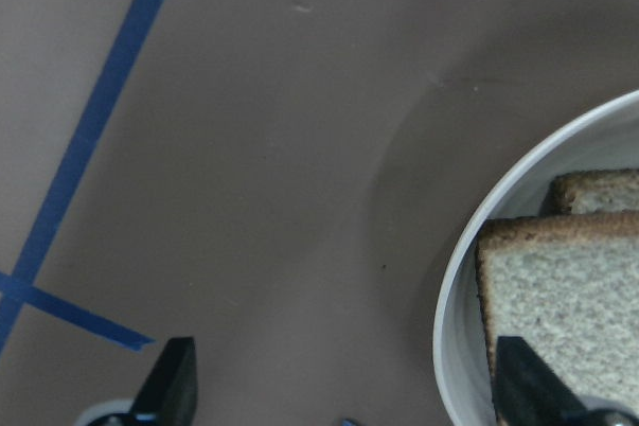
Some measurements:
Getting the fingertips onto the bread at (570, 304) requires moving 85 mm to the right, 8 mm up and 20 mm forward.
